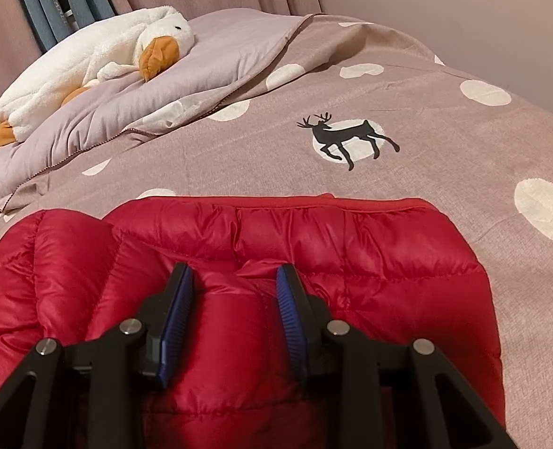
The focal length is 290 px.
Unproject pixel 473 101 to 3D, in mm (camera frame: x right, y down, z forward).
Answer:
(225, -127, 246)

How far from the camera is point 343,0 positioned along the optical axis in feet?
3.109

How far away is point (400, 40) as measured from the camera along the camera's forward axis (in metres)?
0.405

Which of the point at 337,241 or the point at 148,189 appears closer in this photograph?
the point at 337,241

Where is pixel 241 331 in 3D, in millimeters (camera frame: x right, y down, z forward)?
(-11, 38, 96)

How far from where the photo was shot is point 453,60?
0.661 m

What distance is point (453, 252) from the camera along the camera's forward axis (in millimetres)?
115

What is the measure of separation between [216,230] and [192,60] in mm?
493

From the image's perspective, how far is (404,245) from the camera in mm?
123

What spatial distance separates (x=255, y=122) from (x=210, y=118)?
0.070 meters

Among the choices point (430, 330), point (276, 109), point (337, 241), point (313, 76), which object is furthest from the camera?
point (313, 76)

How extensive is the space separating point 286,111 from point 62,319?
0.998 feet

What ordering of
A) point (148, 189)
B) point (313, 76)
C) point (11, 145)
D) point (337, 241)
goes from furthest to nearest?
point (11, 145) → point (313, 76) → point (148, 189) → point (337, 241)

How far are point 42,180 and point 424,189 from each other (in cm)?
51.3

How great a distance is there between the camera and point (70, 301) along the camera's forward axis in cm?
8.7

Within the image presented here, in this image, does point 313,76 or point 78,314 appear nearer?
point 78,314

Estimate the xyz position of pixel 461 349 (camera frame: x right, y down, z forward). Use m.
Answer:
(0.077, 0.052, 0.093)

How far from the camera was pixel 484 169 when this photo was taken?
0.599ft

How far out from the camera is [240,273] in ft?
0.427

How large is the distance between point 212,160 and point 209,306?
20.8 centimetres

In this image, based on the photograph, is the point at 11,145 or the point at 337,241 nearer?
the point at 337,241

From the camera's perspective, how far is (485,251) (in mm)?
142

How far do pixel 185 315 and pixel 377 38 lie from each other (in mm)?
516
